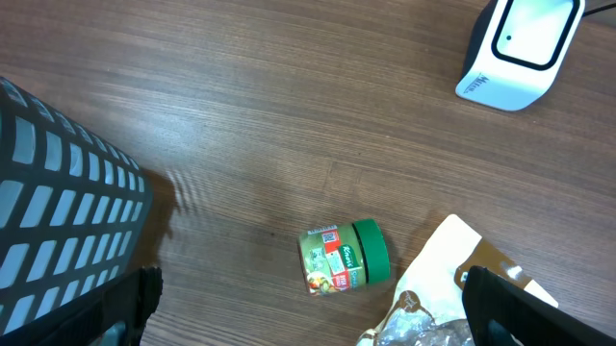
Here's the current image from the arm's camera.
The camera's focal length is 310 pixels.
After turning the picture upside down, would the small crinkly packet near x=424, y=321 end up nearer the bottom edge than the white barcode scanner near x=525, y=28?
No
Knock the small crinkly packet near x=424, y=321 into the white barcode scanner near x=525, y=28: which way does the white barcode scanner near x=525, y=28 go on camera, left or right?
Right
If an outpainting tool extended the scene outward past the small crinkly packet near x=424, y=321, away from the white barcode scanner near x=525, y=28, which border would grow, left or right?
Left
